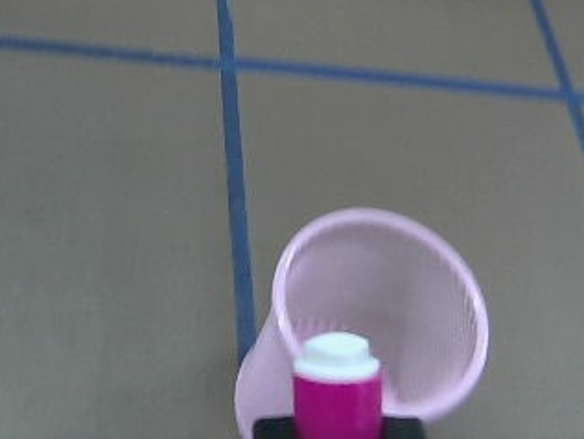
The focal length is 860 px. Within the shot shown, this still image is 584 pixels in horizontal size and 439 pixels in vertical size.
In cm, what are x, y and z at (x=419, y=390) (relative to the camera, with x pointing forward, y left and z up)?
(38.7, -5.6, -7.5)

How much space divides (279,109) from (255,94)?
0.69 inches

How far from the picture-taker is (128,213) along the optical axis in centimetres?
45.6

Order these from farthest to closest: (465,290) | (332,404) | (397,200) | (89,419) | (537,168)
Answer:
(537,168), (397,200), (89,419), (465,290), (332,404)

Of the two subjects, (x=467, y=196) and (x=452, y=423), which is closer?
(x=452, y=423)

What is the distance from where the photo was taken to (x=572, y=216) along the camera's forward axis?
1.745 feet

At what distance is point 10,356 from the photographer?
39.9cm

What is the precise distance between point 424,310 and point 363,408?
0.248 metres

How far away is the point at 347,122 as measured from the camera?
0.530 meters

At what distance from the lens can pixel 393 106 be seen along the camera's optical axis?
0.547 meters

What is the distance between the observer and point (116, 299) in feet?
1.403

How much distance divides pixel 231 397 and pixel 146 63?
0.215 meters

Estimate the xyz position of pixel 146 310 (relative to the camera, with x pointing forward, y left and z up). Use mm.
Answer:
(428, 72, -45)

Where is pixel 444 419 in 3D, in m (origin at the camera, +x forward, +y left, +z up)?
(0.435, -0.076, -0.099)

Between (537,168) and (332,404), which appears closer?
(332,404)

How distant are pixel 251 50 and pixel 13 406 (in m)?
0.267

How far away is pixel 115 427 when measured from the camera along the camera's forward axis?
39.4cm

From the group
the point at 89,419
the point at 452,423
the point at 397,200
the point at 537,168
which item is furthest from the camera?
the point at 537,168

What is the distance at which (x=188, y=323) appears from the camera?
43.0 centimetres

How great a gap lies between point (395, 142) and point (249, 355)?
0.185m

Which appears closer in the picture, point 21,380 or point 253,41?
point 21,380

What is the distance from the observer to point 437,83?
0.568 meters

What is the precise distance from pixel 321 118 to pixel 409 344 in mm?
174
